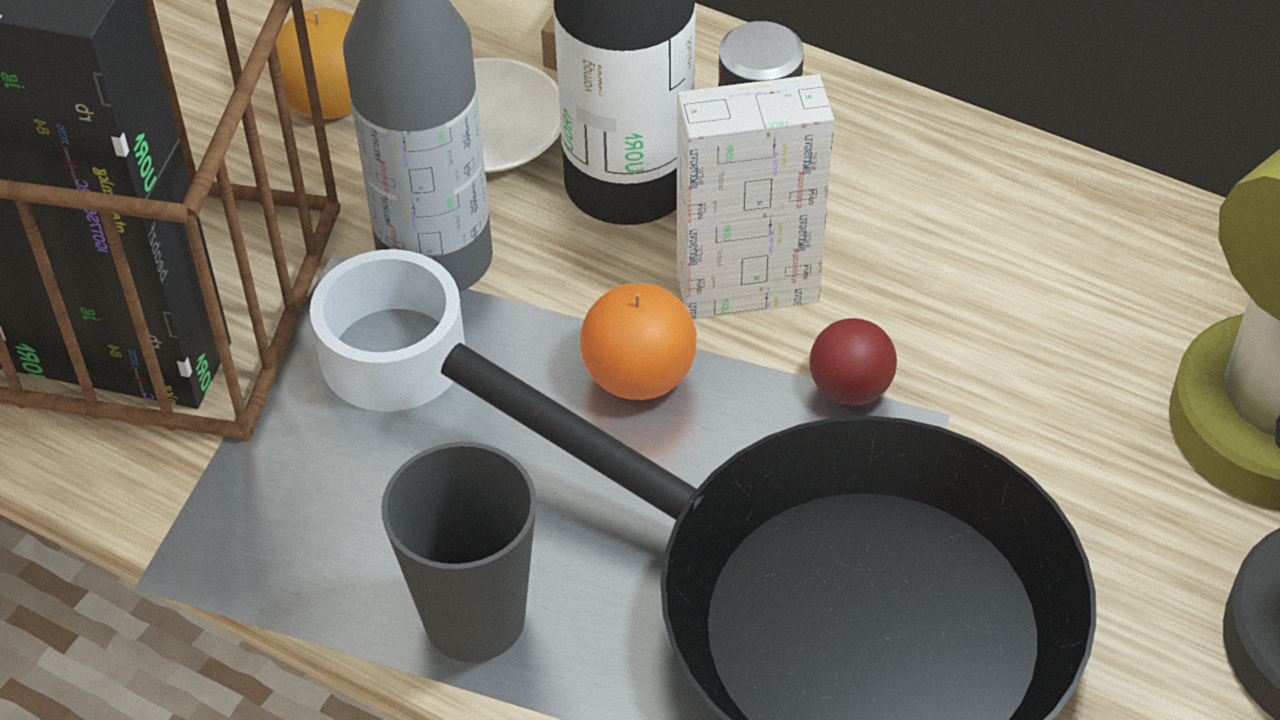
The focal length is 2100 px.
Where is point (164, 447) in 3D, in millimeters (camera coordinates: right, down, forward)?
(-291, 54, 1282)

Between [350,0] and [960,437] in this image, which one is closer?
[960,437]

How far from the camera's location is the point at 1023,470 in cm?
120.7

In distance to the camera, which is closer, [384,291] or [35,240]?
[35,240]

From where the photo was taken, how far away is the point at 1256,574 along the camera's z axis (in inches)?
46.14

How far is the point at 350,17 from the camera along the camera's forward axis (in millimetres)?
1431

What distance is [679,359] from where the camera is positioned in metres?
1.264

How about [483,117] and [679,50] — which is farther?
[483,117]

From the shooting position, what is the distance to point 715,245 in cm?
129.0

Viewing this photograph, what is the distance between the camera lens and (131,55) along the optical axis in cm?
111.1

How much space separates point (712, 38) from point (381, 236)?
32.0 cm

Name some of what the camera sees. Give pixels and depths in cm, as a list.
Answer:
- ball [853, 361]: 125.6 cm
- pan [850, 567]: 121.5 cm

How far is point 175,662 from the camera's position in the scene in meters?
2.260

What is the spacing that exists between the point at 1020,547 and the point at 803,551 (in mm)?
125

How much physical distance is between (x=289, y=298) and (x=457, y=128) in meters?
0.166

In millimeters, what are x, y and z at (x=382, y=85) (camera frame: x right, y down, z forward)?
(-149, -159, 1213)

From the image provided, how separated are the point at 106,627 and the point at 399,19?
1.279 metres

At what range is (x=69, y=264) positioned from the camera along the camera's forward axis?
1.216m
